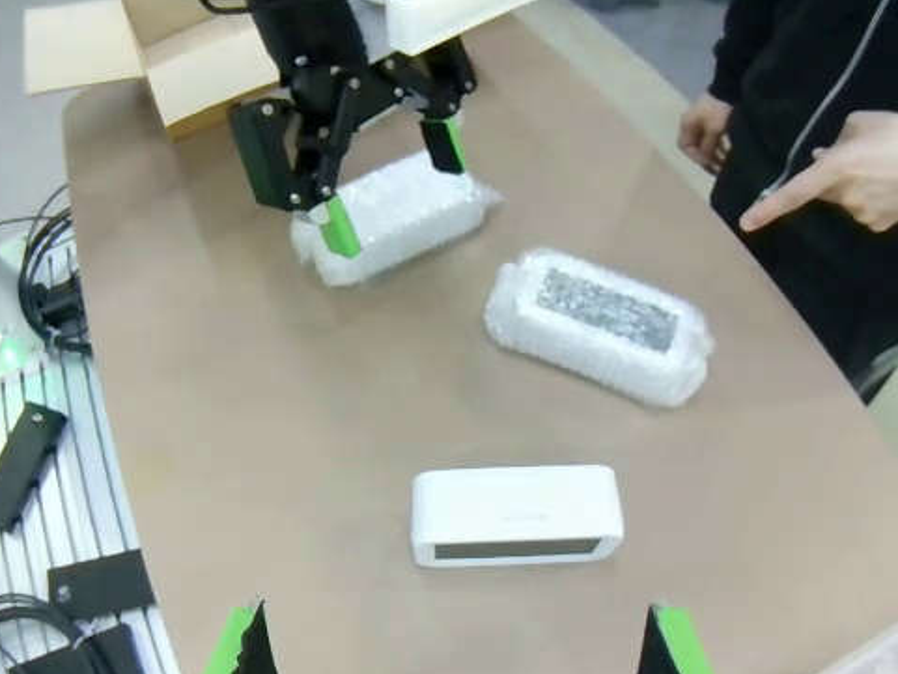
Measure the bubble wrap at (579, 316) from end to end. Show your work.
Physical size ≈ 17.6 cm
Endpoints: (496, 284), (706, 367)
Size in the image = sqrt((706 - 496)^2 + (367 - 284)^2) = 226 px
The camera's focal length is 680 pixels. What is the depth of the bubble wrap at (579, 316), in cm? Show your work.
Distance = focal length * physical size / size in the image = 680 * 17.6 / 226 = 53.0 cm
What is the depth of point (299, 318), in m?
0.57
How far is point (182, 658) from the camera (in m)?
0.45
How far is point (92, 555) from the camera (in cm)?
63.6
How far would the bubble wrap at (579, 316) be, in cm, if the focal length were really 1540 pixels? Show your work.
Distance = focal length * physical size / size in the image = 1540 * 17.6 / 226 = 119.9 cm
